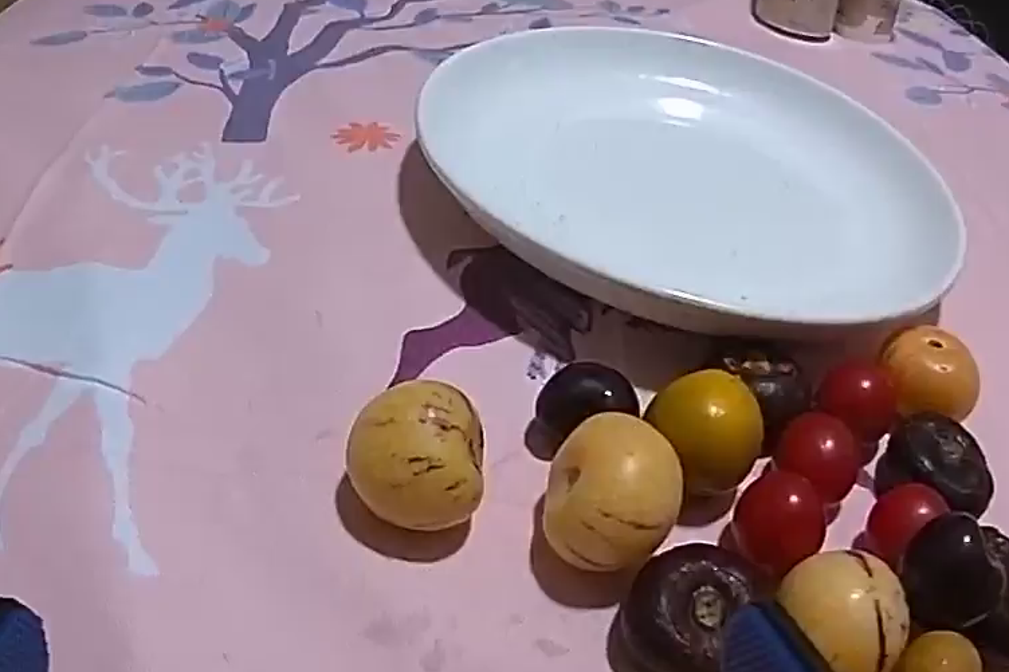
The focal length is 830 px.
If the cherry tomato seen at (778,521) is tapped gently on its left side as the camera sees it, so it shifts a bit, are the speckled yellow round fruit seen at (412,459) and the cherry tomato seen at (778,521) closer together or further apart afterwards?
Further apart.
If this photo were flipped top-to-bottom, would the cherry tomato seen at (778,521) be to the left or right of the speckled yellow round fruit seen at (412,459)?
Right.
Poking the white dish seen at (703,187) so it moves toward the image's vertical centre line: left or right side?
Right.
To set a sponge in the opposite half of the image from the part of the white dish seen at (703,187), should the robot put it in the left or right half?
Left.
